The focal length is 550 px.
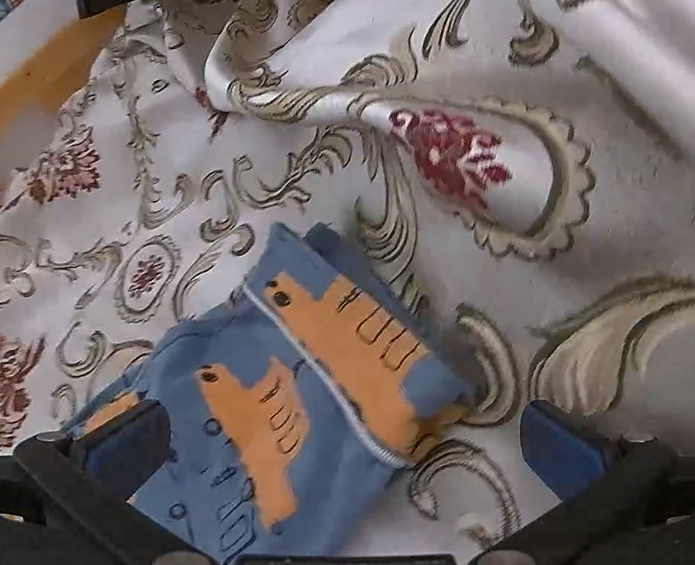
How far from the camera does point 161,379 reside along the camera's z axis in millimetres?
259

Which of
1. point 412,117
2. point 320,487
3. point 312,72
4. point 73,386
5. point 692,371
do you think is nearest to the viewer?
point 692,371

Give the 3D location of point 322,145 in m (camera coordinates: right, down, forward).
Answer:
(-0.012, -0.069, 0.272)

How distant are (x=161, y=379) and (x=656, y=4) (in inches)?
9.97

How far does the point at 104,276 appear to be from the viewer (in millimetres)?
438

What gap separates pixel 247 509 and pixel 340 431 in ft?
0.157

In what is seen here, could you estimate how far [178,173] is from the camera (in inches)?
17.18

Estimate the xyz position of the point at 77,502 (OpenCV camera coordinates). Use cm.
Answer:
(-3.8, 3.1, 6.7)

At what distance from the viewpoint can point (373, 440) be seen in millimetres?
177

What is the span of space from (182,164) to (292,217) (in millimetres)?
180

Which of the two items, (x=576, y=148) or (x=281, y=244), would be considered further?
(x=281, y=244)

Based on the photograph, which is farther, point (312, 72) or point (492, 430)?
point (312, 72)

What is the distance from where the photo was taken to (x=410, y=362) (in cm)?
18.0

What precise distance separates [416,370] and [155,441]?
0.092 m

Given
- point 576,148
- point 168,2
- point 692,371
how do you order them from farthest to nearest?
1. point 168,2
2. point 576,148
3. point 692,371

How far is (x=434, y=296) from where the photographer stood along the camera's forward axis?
0.181m

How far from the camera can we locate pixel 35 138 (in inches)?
28.72

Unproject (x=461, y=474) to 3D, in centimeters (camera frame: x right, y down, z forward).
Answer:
(3.5, 5.9, 16.1)

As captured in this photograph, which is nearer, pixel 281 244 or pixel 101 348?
pixel 281 244

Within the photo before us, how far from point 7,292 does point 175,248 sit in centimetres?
25.2

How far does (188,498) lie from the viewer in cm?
21.7

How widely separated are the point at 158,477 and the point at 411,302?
0.142 m

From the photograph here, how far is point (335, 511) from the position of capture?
0.171 meters
